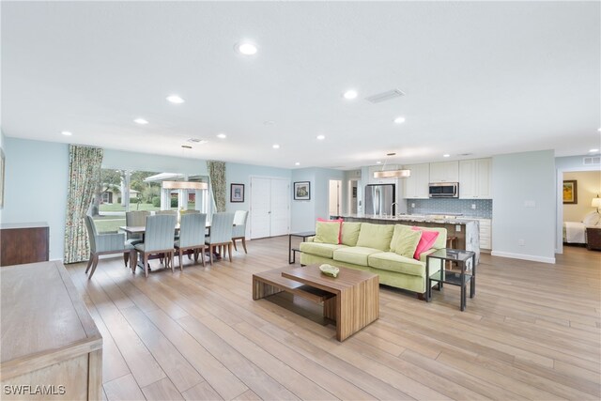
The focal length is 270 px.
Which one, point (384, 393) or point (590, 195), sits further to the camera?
point (590, 195)

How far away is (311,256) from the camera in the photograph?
15.8 feet

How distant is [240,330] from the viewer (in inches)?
106

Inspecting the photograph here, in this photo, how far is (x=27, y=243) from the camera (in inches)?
143

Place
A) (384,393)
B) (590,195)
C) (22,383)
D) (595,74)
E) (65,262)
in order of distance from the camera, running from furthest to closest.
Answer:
(590,195) > (65,262) > (595,74) > (384,393) > (22,383)

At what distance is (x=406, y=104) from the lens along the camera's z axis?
296 centimetres

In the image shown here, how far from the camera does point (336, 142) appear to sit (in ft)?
16.3

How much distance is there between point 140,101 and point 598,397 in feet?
15.0

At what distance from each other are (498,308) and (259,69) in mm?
3728

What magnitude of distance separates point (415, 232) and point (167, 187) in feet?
15.0

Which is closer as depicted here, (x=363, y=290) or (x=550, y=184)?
(x=363, y=290)

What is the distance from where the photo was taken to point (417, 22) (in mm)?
1580

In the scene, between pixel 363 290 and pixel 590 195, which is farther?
pixel 590 195

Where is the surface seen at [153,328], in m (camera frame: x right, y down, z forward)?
(-1.48, 1.29, 2.73)

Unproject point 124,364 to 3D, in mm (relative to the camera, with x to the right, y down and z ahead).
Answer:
(-1396, 1303, 2141)

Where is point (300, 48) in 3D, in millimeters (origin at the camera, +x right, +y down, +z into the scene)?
(3, -1050, 1862)

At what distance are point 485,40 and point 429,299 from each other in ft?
9.52

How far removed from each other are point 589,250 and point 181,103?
386 inches

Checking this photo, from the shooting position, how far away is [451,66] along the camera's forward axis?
210cm

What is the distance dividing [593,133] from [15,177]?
9.69 meters

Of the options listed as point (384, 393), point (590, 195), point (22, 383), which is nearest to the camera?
point (22, 383)

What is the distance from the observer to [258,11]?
149cm

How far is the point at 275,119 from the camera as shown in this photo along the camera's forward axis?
140 inches
